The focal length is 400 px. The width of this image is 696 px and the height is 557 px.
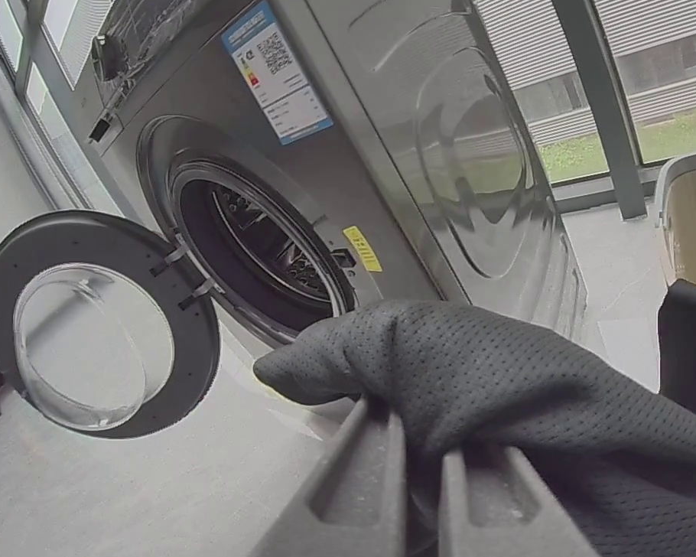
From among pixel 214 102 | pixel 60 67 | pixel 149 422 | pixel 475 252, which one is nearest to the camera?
pixel 214 102

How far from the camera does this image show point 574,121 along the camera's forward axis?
85.2 cm

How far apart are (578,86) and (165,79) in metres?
0.899

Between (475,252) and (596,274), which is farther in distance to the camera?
(596,274)

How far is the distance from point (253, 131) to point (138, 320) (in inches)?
18.32

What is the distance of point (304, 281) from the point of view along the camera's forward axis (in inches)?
29.41

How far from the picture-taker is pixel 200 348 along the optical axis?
741 mm

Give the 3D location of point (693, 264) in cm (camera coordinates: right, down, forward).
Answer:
(47.4, 1.1, 43.5)

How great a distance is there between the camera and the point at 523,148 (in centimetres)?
53.7

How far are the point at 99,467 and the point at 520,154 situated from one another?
1564 millimetres

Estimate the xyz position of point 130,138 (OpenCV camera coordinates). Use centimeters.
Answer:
(-32.2, -18.3, 52.2)

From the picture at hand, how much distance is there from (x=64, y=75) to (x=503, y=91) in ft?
9.920

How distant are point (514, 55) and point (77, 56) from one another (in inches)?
103.63

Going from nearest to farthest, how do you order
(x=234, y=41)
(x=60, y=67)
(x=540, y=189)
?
(x=234, y=41) → (x=540, y=189) → (x=60, y=67)

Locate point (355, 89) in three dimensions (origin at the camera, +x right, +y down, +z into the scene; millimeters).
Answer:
(3, -150, 295)

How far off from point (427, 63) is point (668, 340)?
1.237ft

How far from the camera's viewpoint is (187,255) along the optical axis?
70.1 cm

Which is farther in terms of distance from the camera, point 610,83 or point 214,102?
point 610,83

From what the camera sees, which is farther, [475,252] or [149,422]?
[149,422]

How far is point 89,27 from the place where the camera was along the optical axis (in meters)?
1.756

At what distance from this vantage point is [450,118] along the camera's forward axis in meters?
0.392

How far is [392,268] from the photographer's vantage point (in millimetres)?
378

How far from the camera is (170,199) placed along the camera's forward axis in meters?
0.592
